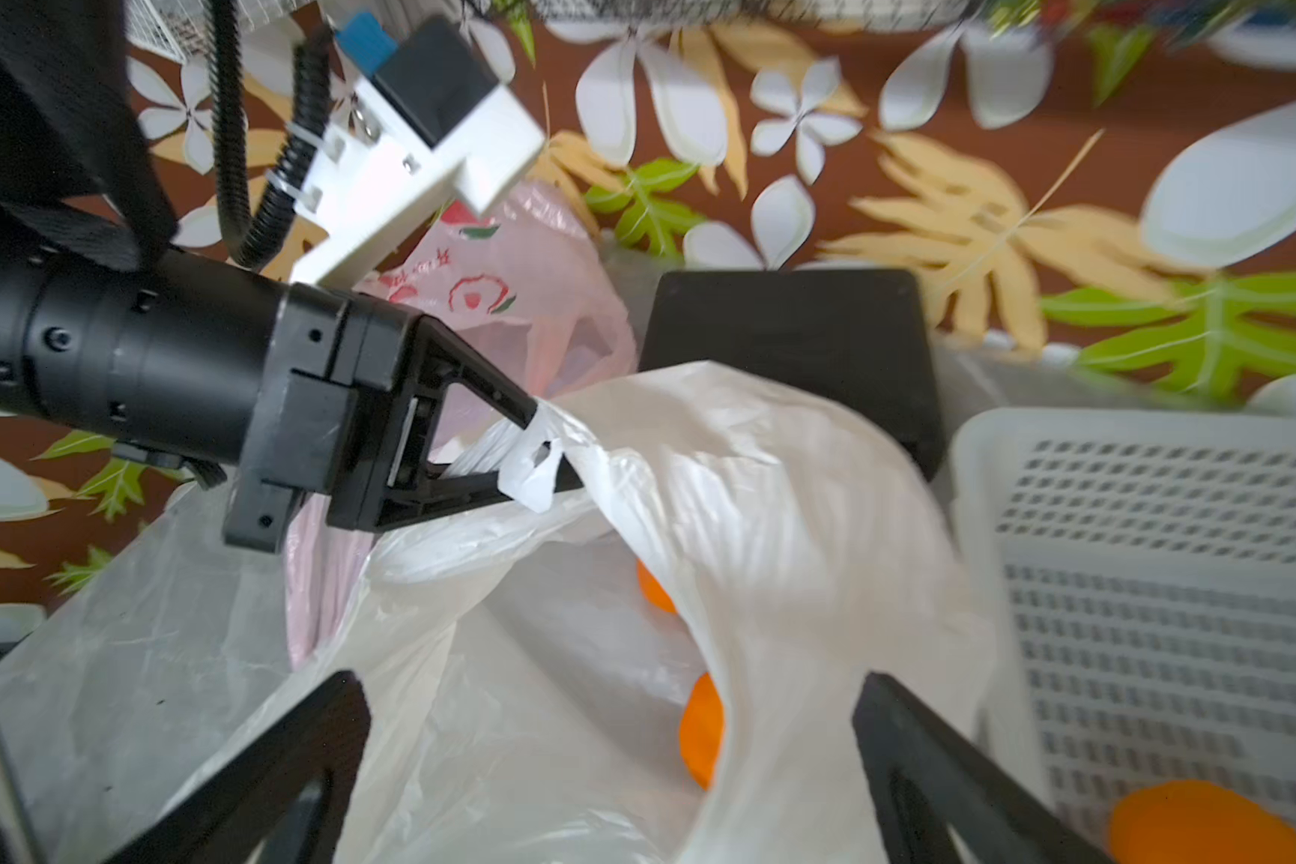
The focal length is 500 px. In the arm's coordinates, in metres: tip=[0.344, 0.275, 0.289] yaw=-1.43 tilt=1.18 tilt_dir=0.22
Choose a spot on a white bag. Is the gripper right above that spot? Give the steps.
White bag: at (785, 509)
Where the gripper would land: (699, 824)
Offset right in the picture ≈ 0.053 m
Offset up in the picture ≈ 0.076 m
Picture right, in the arm's axes = (cos(yaw), sin(yaw)) = (cos(-1.43), sin(-1.43)) = (0.140, -0.990)
Picture up, in the arm's axes = (-sin(yaw), cos(yaw)) = (0.990, 0.140)
Move = offset right * picture right + offset up * picture up = 0.053 * (0.140, -0.990) + 0.076 * (0.990, 0.140) = (0.083, -0.042) m
Target = tip + move = (0.344, 0.275) + (0.083, -0.042) = (0.427, 0.233) m
Distance to move = sqrt(0.083^2 + (-0.042)^2) = 0.093 m
Lined up (within 0.02 m)? 0.093 >= 0.02, so no
